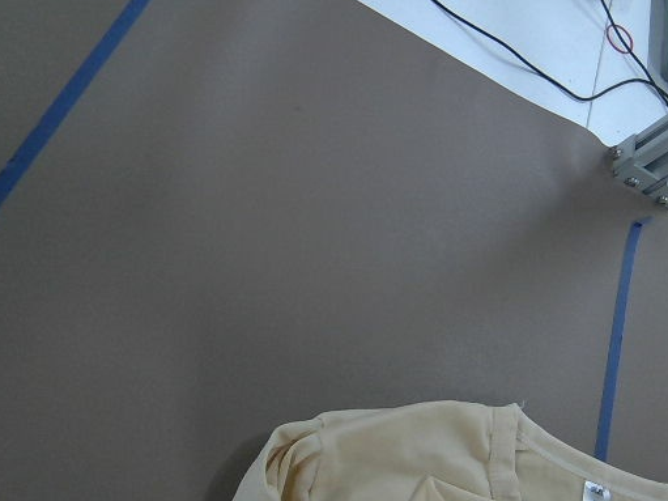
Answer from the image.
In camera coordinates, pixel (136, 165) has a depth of 36.2 cm.
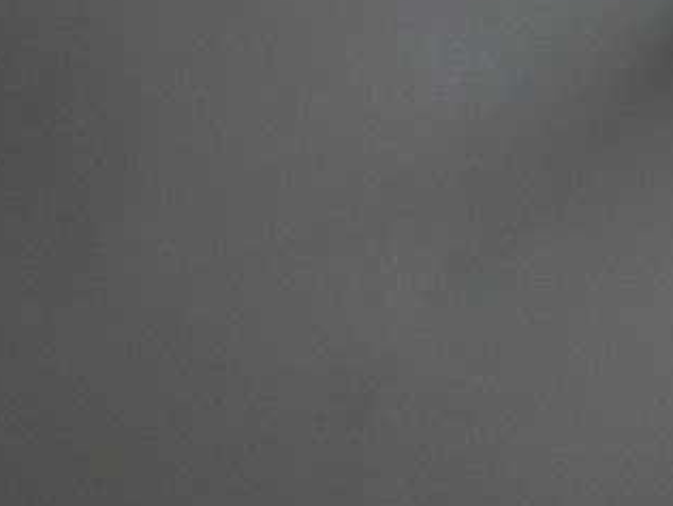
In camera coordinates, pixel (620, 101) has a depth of 40.4 cm.
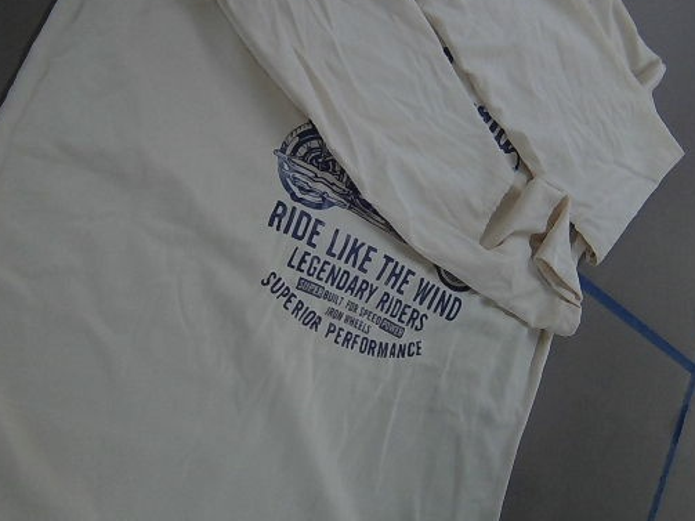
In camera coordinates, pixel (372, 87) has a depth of 39.4 cm.
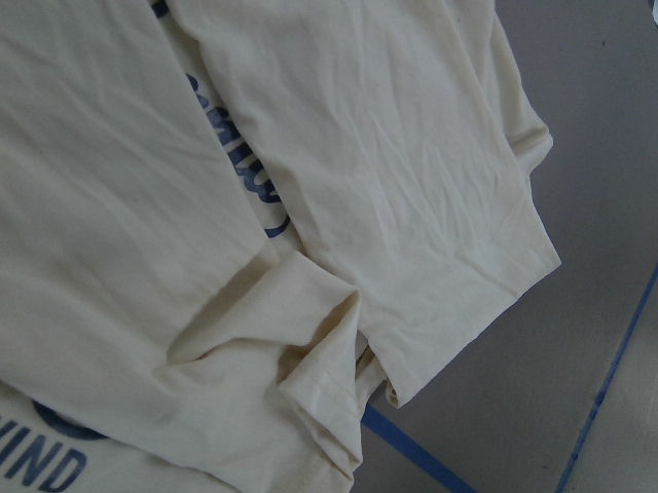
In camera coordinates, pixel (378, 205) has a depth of 23.4 cm.
